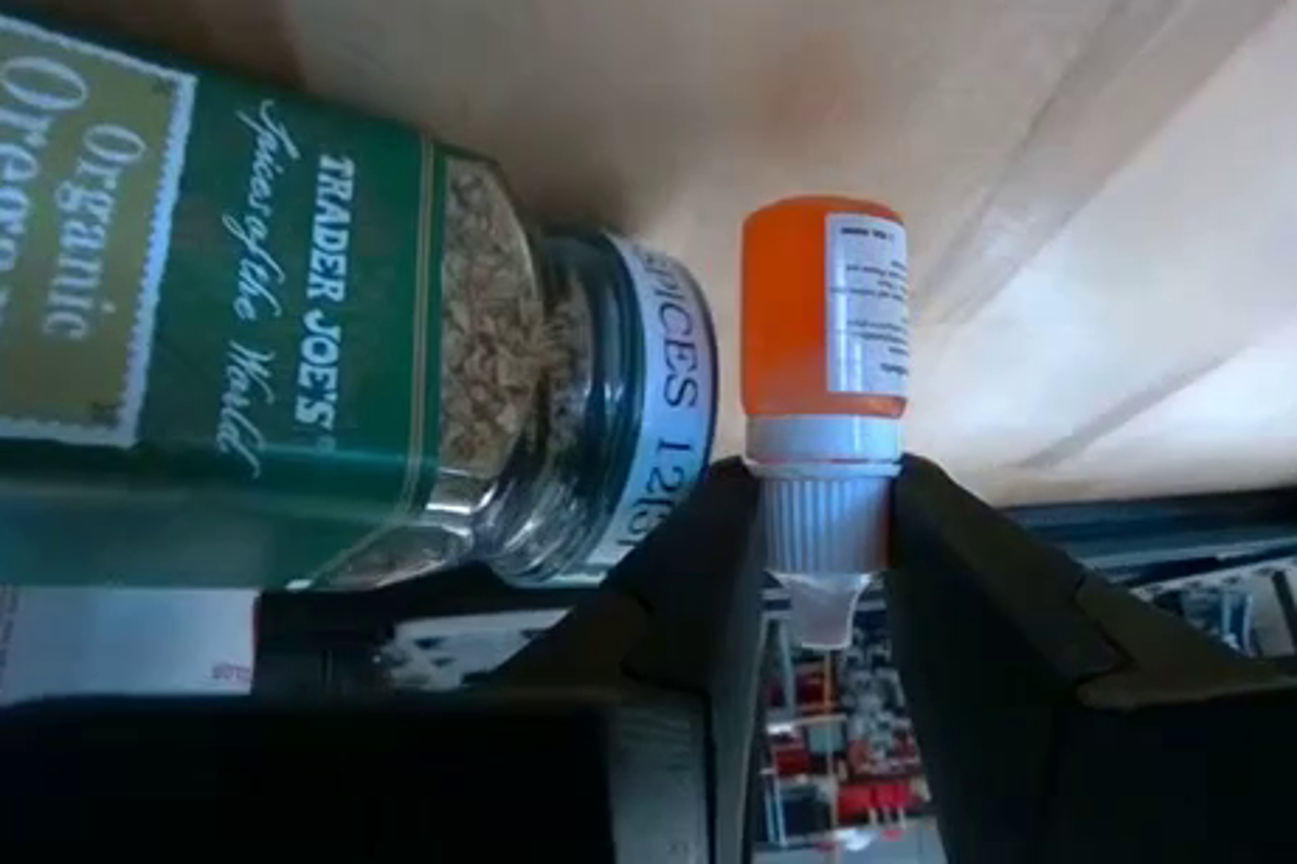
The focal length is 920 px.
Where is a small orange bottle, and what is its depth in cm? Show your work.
Position in the image: (822, 386)
Edge pixels: (824, 198), (824, 645)
Apparent size = 645 − 198 = 447 px
True size ≈ 4.9 cm
Depth = focal length × true size ÷ apparent size = 920 × 4.9 ÷ 447 = 10.1 cm
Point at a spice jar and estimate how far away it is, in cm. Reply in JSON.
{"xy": [578, 384], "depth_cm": 9.8}
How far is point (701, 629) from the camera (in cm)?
6.6
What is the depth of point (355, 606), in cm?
25.5
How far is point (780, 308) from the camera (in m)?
0.10
